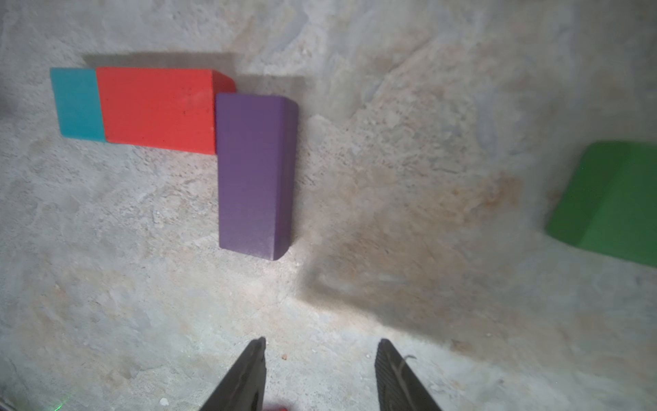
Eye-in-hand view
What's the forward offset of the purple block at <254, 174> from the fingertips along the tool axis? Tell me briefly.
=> About 1.1 in along the axis.
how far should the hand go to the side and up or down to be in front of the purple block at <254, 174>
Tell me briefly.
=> Correction is 1.1 in to the left and 2.4 in up.
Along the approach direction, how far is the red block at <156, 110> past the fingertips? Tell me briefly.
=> 1.7 in or so.
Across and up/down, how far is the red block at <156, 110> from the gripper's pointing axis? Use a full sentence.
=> Move the gripper 2.8 in to the left and 3.2 in up.
